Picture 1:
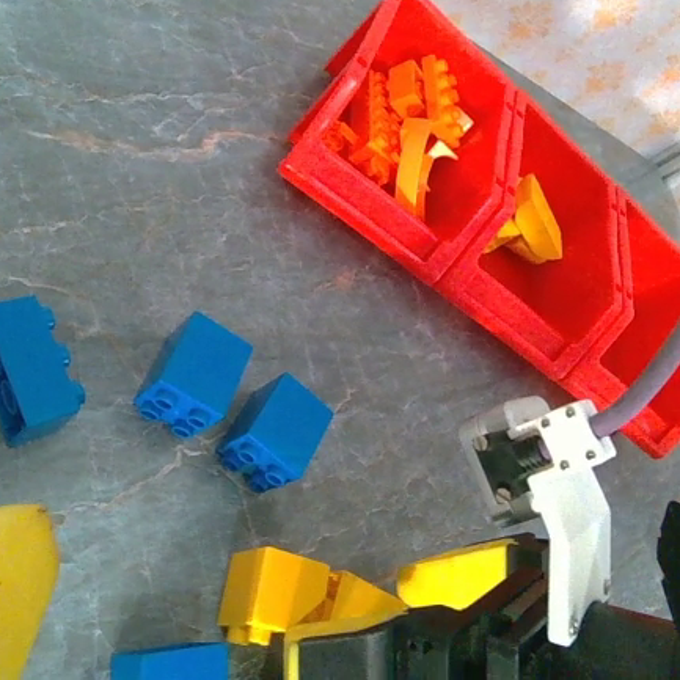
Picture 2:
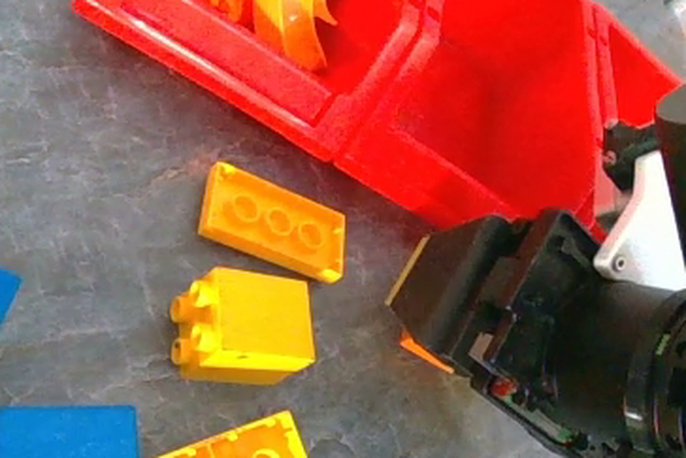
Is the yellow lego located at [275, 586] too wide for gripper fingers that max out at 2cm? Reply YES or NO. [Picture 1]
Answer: YES
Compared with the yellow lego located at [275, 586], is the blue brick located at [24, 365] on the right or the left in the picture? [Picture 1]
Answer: left
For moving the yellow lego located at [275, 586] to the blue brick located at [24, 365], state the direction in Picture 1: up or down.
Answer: up
